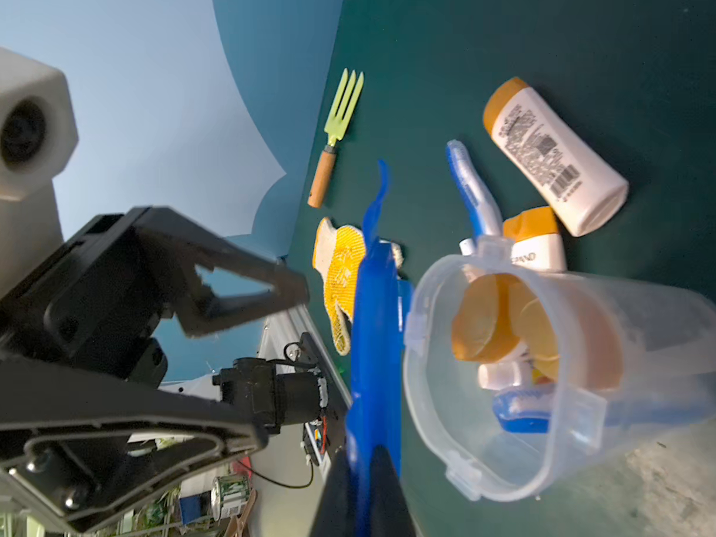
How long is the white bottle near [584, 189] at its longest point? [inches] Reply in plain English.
The actual length of the white bottle near [584, 189] is close to 5 in.
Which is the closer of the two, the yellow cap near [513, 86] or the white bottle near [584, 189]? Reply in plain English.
Between the yellow cap near [513, 86] and the white bottle near [584, 189], the one that comes first in depth is the white bottle.
